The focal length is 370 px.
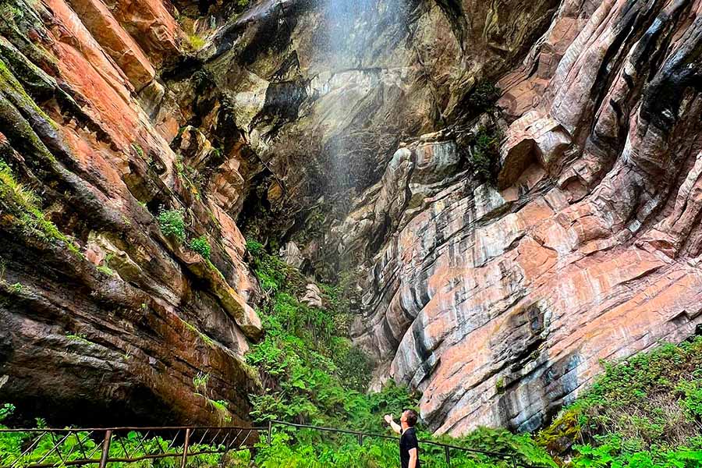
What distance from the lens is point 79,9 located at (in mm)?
10844

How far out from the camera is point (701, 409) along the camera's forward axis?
6.23 meters

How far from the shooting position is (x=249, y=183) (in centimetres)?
1688

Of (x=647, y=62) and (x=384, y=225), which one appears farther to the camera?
(x=384, y=225)

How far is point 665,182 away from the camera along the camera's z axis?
30.7 ft

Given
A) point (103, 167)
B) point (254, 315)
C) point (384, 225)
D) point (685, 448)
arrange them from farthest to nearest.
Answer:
1. point (384, 225)
2. point (254, 315)
3. point (103, 167)
4. point (685, 448)

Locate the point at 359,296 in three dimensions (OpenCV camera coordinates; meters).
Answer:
(0.45, 3.10, 18.48)

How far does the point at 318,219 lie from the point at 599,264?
13.8 meters

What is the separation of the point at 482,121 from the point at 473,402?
11.5 meters

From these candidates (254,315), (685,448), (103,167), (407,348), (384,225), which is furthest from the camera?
(384,225)

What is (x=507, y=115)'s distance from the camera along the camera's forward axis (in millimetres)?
15469

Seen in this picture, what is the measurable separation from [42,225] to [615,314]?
1169 cm

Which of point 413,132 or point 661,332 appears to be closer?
point 661,332

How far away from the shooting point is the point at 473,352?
11.1 m

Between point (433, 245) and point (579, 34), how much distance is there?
899 centimetres

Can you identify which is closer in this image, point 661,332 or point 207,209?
point 661,332

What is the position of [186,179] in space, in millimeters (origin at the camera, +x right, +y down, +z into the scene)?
(-5034, -1686, 11320)

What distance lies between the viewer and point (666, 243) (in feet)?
29.9

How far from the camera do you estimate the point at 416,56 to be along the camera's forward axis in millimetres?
18109

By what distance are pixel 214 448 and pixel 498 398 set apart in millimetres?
7293

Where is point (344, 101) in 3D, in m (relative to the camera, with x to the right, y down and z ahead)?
(-0.34, -6.77, 18.92)

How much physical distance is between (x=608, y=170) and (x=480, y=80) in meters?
8.14

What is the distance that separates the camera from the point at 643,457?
577 centimetres
